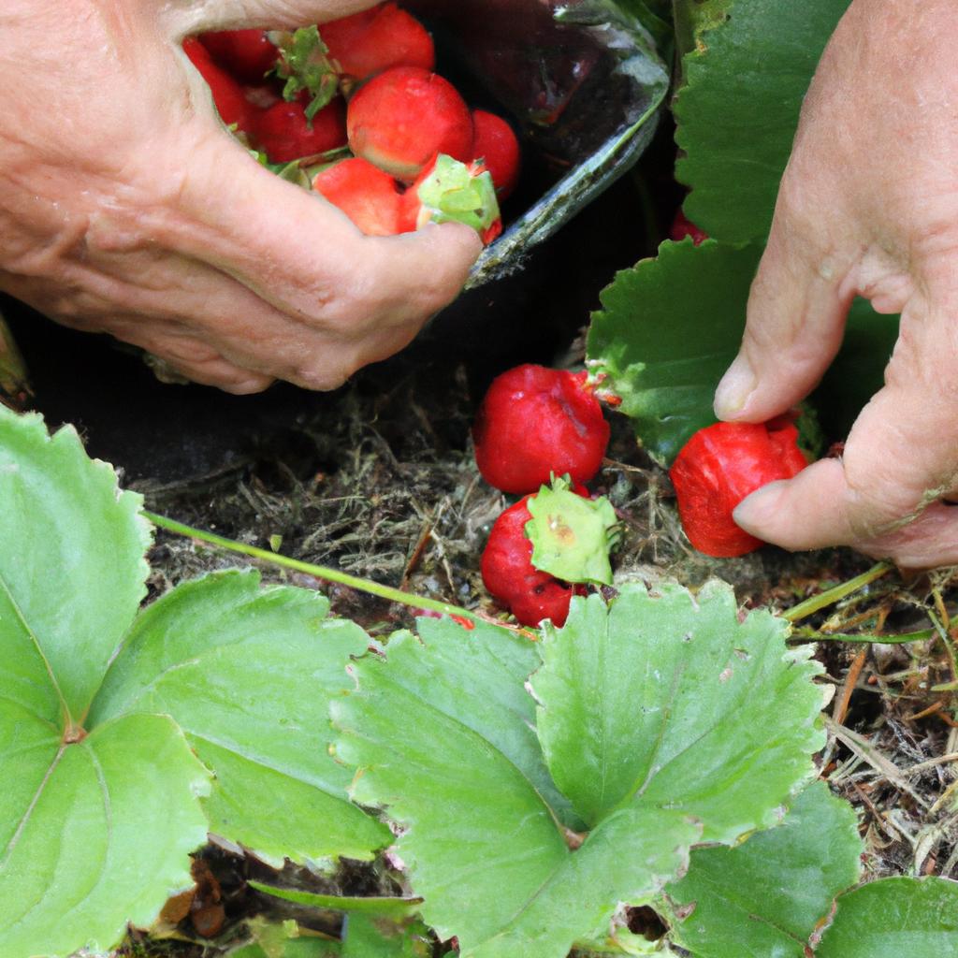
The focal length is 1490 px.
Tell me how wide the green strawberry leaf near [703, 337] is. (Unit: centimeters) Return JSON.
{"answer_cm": 6.4}

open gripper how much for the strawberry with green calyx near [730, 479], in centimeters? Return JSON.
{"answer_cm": 3.2}

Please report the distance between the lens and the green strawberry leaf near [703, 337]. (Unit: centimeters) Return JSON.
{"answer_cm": 32.5}

